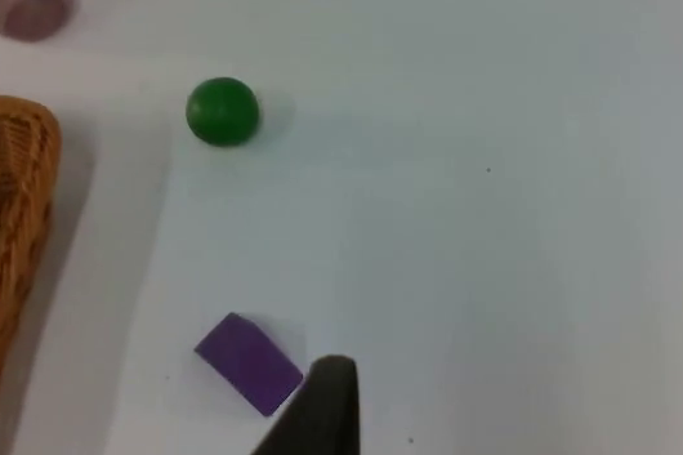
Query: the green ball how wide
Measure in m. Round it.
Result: The green ball measures 0.05 metres across.
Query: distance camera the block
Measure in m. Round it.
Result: The camera sees the block at a depth of 0.42 metres.
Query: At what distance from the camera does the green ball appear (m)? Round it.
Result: The image puts the green ball at a depth of 0.49 metres.
